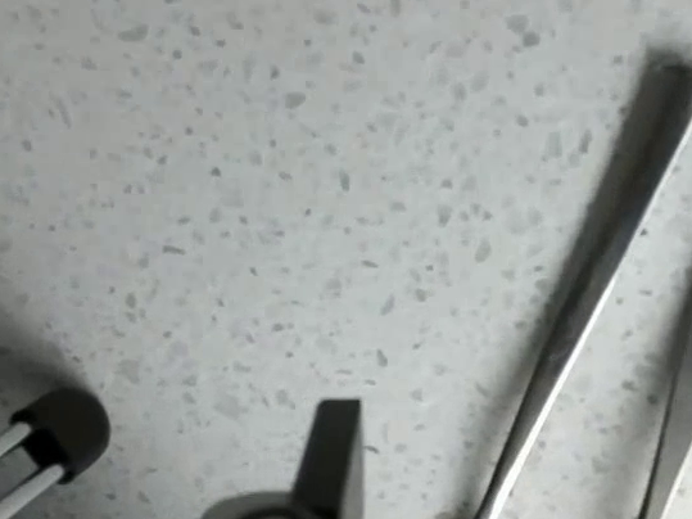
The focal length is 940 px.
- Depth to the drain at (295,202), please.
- I can't tell, because I don't see any drain.
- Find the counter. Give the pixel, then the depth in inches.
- (185,188), 8.6 inches
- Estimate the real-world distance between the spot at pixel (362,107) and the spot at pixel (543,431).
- 3.3 inches.
